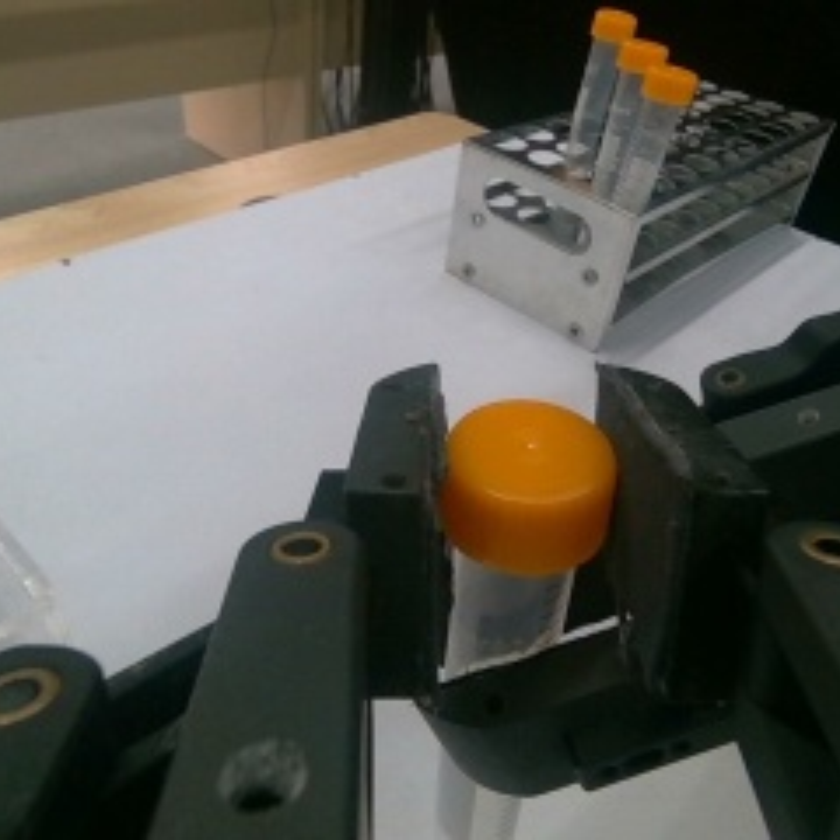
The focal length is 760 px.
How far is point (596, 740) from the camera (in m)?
0.10
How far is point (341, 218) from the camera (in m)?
0.46
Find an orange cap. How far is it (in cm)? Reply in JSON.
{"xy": [530, 460], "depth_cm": 9.6}
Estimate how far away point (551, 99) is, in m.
1.33
